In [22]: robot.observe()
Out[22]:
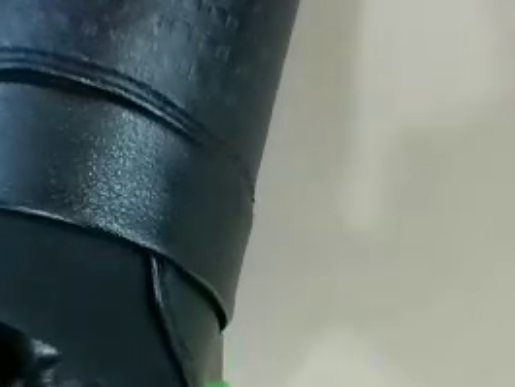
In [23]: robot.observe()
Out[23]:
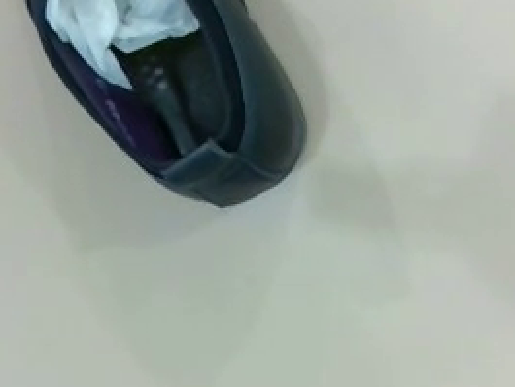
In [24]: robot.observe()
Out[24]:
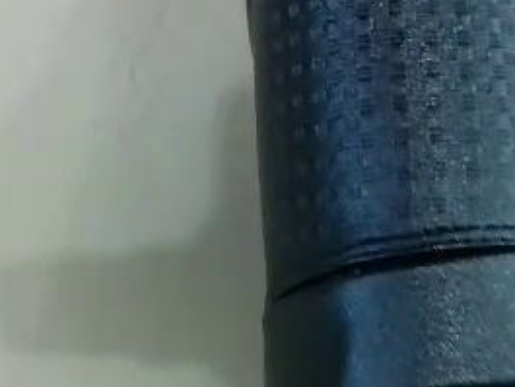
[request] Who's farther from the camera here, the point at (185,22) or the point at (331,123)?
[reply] point at (185,22)
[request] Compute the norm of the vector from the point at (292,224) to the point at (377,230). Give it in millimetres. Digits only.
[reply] 19
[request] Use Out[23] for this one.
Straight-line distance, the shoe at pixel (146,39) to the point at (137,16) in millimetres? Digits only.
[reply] 14
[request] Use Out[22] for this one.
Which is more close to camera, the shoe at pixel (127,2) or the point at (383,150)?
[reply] shoe at pixel (127,2)
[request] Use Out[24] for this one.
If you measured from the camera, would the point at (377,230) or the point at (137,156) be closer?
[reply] point at (377,230)
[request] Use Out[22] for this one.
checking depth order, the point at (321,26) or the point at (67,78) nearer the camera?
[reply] point at (67,78)
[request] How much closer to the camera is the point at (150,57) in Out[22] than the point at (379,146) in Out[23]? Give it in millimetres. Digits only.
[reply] 231
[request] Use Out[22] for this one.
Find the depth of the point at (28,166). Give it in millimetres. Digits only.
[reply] 103
